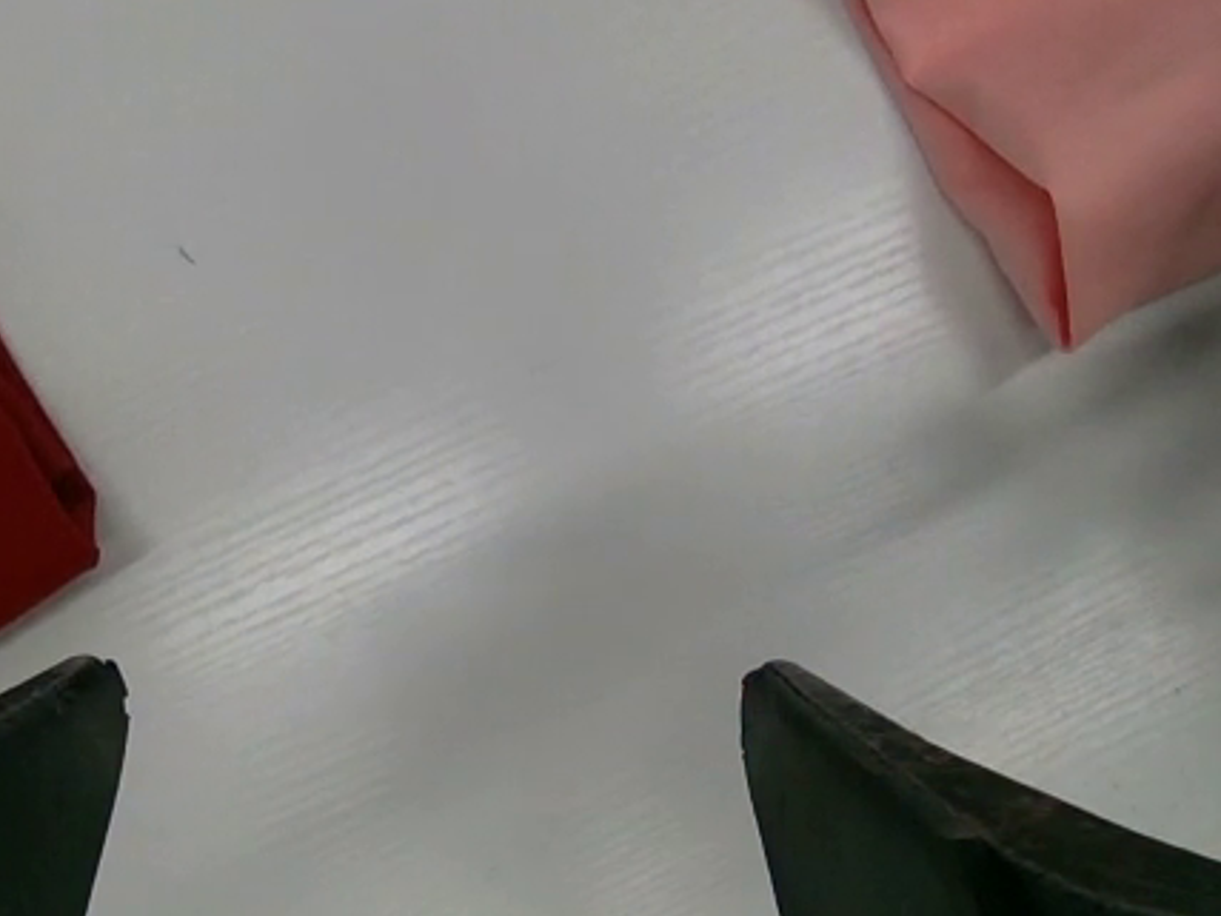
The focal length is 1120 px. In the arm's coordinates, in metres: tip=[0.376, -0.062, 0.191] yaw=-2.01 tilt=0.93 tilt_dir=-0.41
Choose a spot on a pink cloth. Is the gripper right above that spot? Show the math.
Pink cloth: pixel (1125, 41)
Where the gripper would land: (481, 638)
Offset right in the picture ≈ 0.175 m
Offset up in the picture ≈ 0.159 m
Picture right, in the arm's axes = (cos(yaw), sin(yaw)) = (cos(-2.01), sin(-2.01)) = (-0.425, -0.905)
Picture up, in the arm's axes = (-sin(yaw), cos(yaw)) = (0.905, -0.425)
Move = offset right × picture right + offset up × picture up = 0.175 × (-0.425, -0.905) + 0.159 × (0.905, -0.425) = (0.070, -0.226) m
New position = tip + move = (0.376, -0.062) + (0.070, -0.226) = (0.446, -0.288) m
Length of the move = √(0.070² + (-0.226)²) = 0.237 m
Lined up (within 0.02 m)? 0.237 ≥ 0.02, so no
